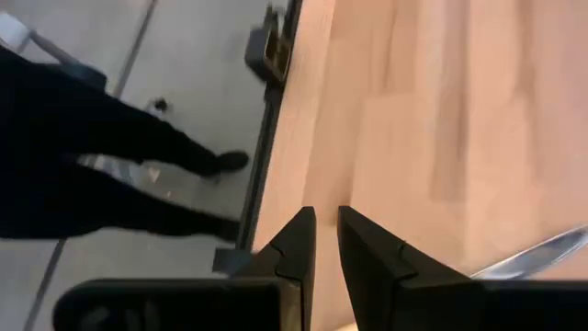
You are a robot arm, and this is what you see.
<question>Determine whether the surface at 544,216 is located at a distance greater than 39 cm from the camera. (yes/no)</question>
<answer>no</answer>
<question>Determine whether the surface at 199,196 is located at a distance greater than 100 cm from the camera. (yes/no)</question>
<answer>yes</answer>
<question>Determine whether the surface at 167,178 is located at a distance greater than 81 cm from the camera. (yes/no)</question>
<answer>yes</answer>
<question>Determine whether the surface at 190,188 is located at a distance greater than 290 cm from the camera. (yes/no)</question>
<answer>no</answer>
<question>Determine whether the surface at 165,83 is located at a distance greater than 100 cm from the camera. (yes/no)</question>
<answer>yes</answer>
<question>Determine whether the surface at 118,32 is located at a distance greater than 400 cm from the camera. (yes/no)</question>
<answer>no</answer>
